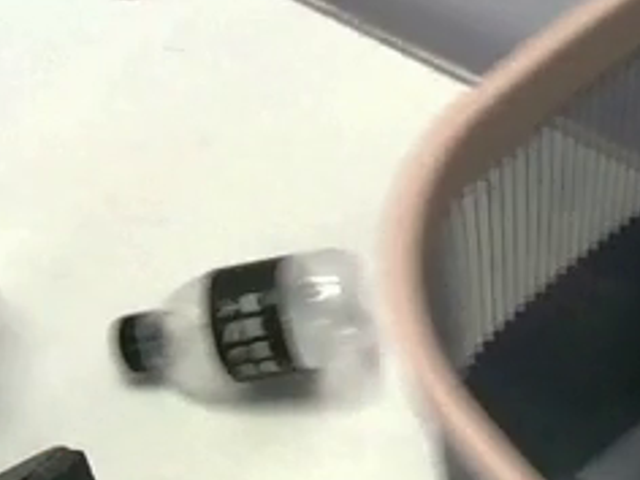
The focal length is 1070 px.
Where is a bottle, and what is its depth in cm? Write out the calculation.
Position in the image: (245, 326)
Opposite edges: (120, 355), (361, 303)
Apparent size = √((361 - 120)² + (355 - 303)²) = 247 px
Actual size ≈ 13.4 cm
Distance from the camera = focal length · actual size / apparent size = 1070 · 13.4 / 247 = 58.0 cm
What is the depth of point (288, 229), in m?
0.634
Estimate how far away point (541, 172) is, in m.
0.318
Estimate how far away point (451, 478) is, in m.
0.266
